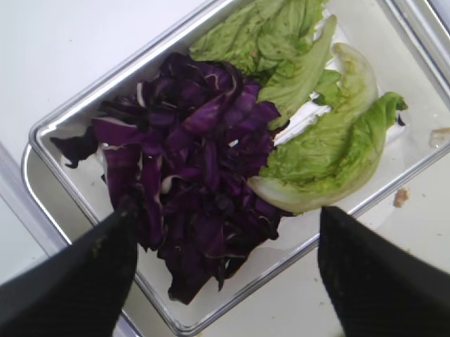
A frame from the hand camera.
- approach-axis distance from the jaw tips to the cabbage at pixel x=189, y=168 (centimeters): 8.0
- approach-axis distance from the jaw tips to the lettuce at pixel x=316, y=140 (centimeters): 9.6
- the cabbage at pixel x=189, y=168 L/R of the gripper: left
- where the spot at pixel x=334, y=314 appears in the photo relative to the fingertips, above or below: below
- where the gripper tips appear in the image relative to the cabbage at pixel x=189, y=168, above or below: below
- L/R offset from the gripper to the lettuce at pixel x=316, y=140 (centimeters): right: 5.6
